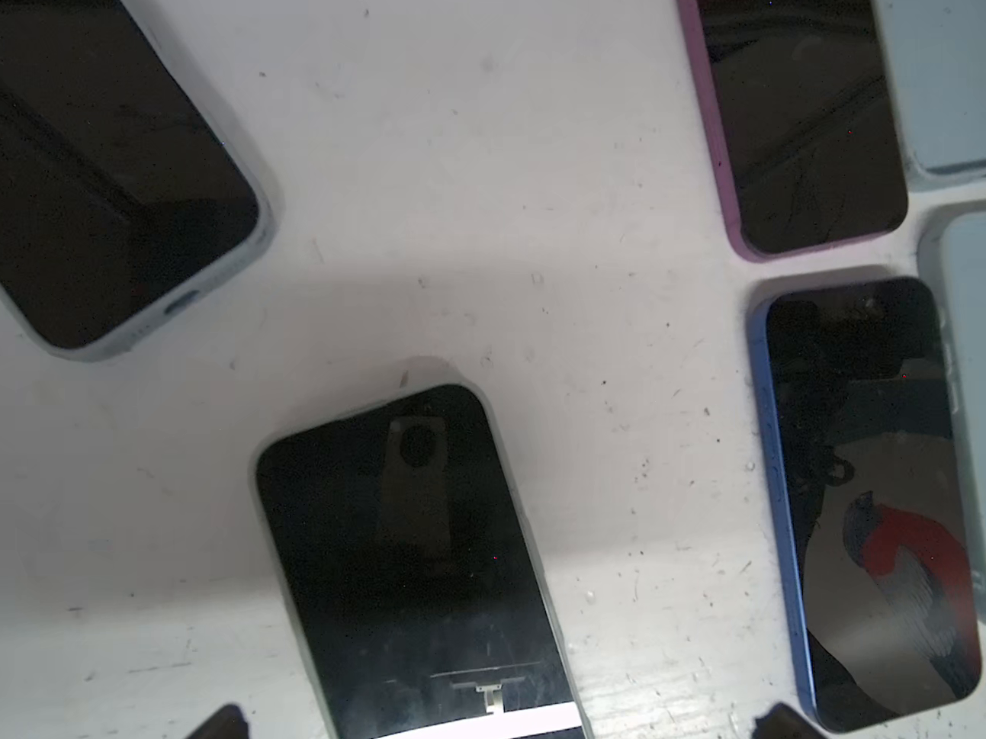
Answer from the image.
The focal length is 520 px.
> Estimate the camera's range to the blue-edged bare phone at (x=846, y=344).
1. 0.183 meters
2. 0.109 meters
1.
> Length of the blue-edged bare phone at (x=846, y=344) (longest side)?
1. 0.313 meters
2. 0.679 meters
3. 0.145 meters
3.
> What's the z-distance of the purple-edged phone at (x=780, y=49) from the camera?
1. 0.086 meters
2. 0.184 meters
2.
